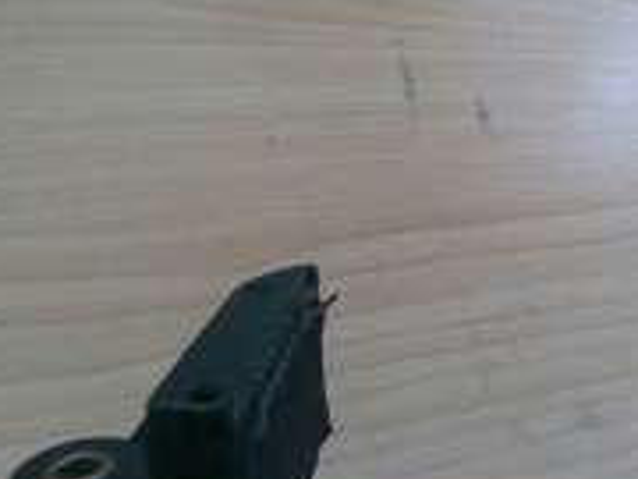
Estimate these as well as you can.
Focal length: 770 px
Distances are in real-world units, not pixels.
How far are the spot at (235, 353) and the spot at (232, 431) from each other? 1.2 centimeters.
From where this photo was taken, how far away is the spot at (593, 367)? 17.1 centimeters.
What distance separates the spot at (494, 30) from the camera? 25.6 centimeters.
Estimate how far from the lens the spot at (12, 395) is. 17.0 centimeters.
